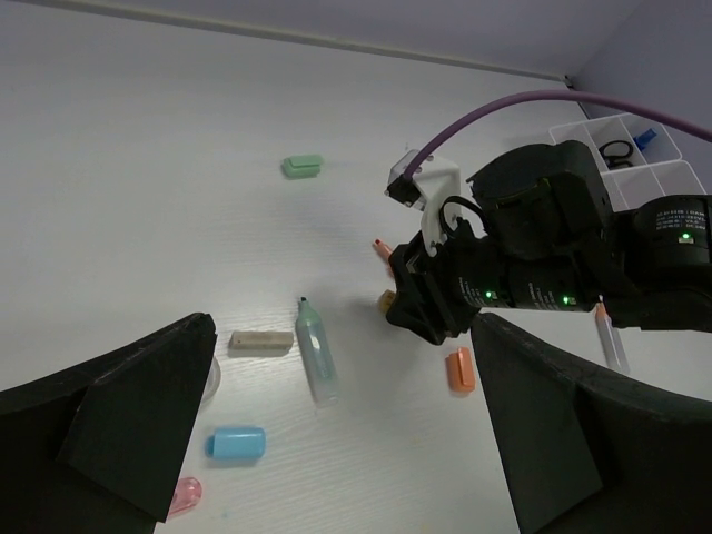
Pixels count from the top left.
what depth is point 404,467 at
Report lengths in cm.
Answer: I'd say 39.0 centimetres.
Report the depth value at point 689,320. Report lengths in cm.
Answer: Approximately 25.6 centimetres.
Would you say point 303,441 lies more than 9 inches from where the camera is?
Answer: yep
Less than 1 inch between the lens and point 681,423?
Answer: nope
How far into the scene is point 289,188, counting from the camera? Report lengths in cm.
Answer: 49.0 centimetres or so.
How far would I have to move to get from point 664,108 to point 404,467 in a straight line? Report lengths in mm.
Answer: It's about 786 millimetres.
